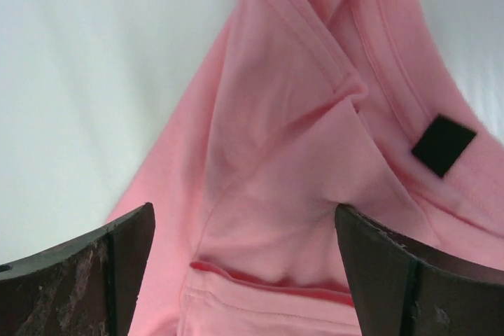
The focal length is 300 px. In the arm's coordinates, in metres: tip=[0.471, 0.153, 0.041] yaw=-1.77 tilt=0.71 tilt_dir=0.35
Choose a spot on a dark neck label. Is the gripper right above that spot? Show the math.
Dark neck label: pixel (444, 145)
Where the gripper would land: (252, 205)
Error right in the image ≈ 0.081 m
Error up in the image ≈ 0.038 m
Image right, in the arm's axes = (cos(yaw), sin(yaw)) = (cos(-1.77), sin(-1.77)) = (-0.198, -0.980)
Image up, in the arm's axes = (-sin(yaw), cos(yaw)) = (0.980, -0.198)
Move = error right × image right + error up × image up = 0.081 × (-0.198, -0.980) + 0.038 × (0.980, -0.198) = (0.021, -0.087) m
Goal = tip + move = (0.471, 0.153) + (0.021, -0.087) = (0.492, 0.066) m
Length of the move = √(0.021² + (-0.087)²) = 0.089 m
Lined up (within 0.02 m)? 0.089 ≥ 0.02, so no
